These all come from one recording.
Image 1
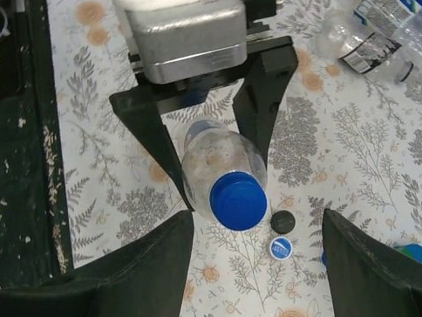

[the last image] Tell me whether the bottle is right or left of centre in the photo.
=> right
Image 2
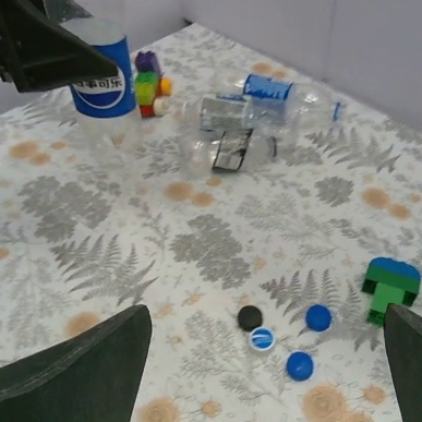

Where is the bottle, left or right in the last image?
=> right
